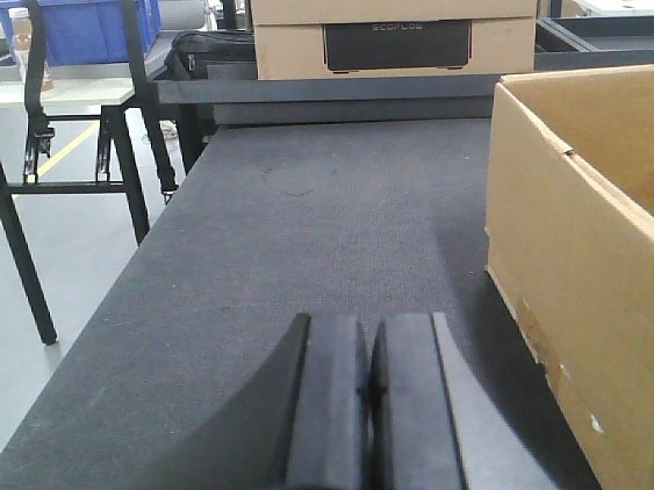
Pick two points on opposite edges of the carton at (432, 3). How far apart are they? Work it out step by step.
Actual size ≈ 47.9 cm
Endpoints: (251, 9), (537, 1)
Apparent size = √((537 − 251)² + (9 − 1)²) = 286 px
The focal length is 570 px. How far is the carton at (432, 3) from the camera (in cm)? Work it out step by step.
Depth = focal length × actual size / apparent size = 570 × 47.9 / 286 = 95.5 cm
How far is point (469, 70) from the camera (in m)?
1.016
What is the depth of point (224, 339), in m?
0.503
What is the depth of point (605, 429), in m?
0.346
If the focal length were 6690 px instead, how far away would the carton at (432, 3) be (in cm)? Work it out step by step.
Depth = focal length × actual size / apparent size = 6690 × 47.9 / 286 = 1120.5 cm
